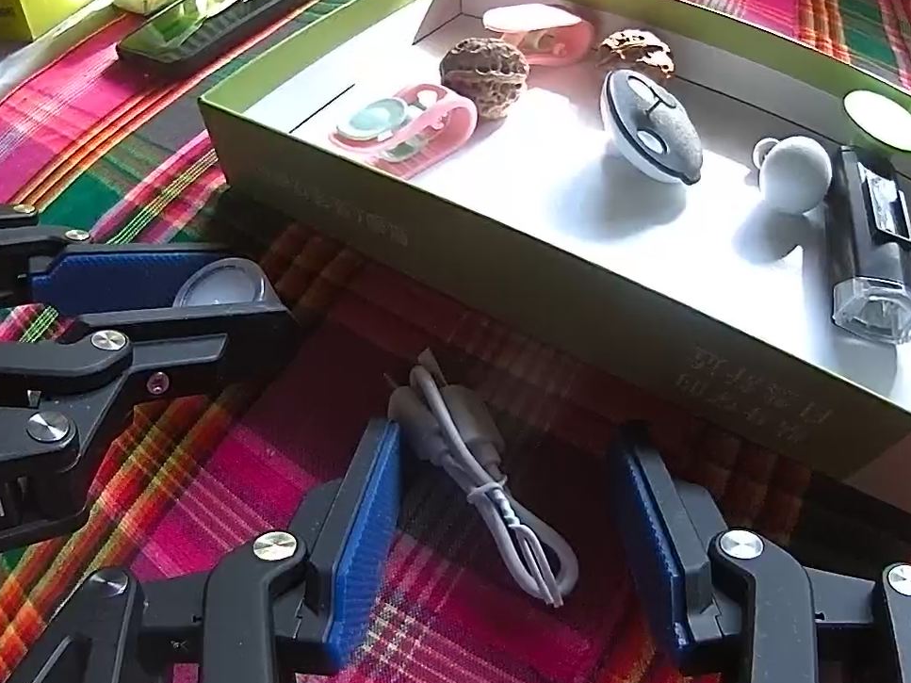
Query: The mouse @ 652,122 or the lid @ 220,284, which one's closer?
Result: lid
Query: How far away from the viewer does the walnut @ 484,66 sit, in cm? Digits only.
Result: 18
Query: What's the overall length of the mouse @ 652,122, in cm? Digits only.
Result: 4
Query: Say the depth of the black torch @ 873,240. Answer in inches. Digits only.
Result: 6
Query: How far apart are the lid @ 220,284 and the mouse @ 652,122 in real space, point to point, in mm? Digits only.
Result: 133
